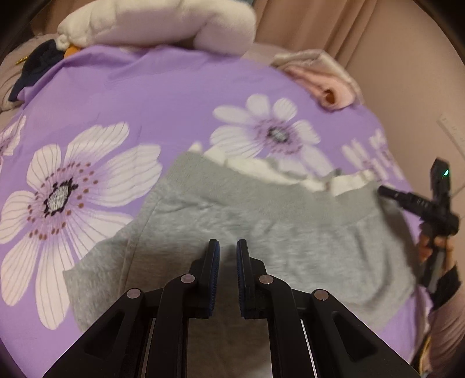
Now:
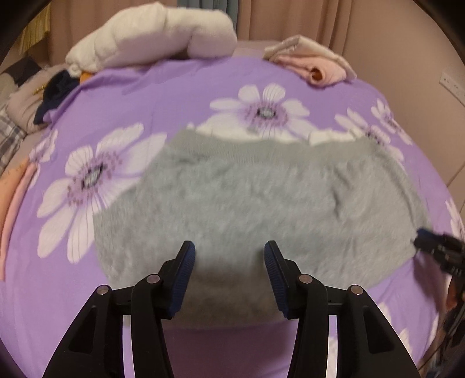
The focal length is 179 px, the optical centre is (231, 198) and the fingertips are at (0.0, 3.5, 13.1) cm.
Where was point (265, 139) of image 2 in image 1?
[293, 182]
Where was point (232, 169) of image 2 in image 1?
[251, 224]
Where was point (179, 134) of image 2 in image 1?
[182, 159]
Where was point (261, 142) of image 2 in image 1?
[287, 186]
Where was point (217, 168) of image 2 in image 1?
[232, 221]
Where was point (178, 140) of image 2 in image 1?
[181, 170]
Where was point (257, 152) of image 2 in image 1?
[281, 201]
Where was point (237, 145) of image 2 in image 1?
[258, 187]
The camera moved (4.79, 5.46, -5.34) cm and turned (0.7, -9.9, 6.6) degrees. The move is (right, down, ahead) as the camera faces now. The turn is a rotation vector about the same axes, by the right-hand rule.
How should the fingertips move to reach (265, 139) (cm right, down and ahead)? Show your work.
Same point in image 1: (293, 182)
Lens distortion: small
Corrected for the turn = (293, 182) rotated by (-0.7, 9.9, -6.6) degrees = (328, 174)
Parallax in x = 328 - 265 = 63 px
Pixels from centre = 328 - 231 = 97 px
Depth = (focal length * move right - pixels from centre * move ahead) / parallax = (179 * 4.79 - 97 * (-5.34)) / 63 = (857.41 - (-517.98)) / 63 = 1375.39 / 63 = 21.8 cm
Right of the camera: about 4.4 cm
Down from the camera: about -7.6 cm
Offset = (right, down, depth) - fingertips = (4.4, -7.6, 21.8) - (0.0, 3.5, 13.1) = (4.4, -11.1, 8.7) cm
If I closed now, would that point be between the fingertips? no
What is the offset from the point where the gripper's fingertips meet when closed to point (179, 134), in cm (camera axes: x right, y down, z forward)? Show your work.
Same point in image 1: (182, 159)
Lens distortion: too large to triangulate
Depth: about 21.9 cm
Right of the camera: about -6.9 cm
Down from the camera: about -8.5 cm
Offset = (right, down, depth) - fingertips = (-6.9, -8.5, 21.9) - (0.0, 3.5, 13.1) = (-6.9, -12.0, 8.8) cm
If I closed now, would that point be between the fingertips? no
